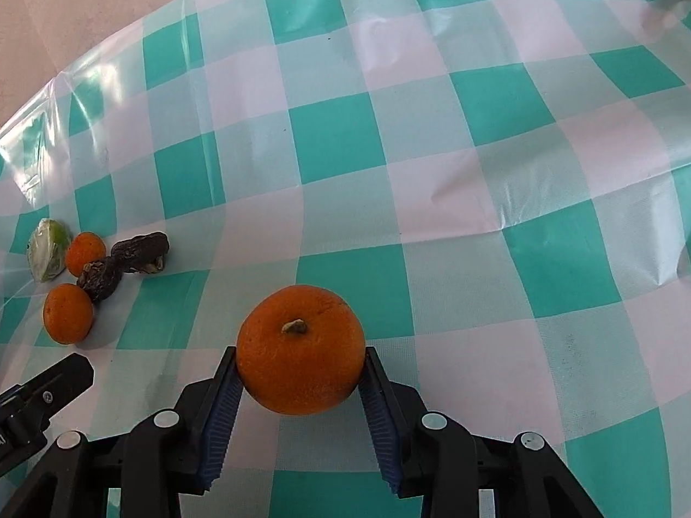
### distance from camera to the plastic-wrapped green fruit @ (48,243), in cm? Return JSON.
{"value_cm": 24.8}

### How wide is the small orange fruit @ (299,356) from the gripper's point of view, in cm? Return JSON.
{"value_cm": 4.1}

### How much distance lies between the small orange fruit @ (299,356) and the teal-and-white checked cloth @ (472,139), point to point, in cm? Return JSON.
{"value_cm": 16.7}

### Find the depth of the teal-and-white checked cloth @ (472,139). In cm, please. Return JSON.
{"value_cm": 17.3}

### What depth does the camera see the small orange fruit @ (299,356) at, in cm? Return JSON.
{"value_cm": 9.6}

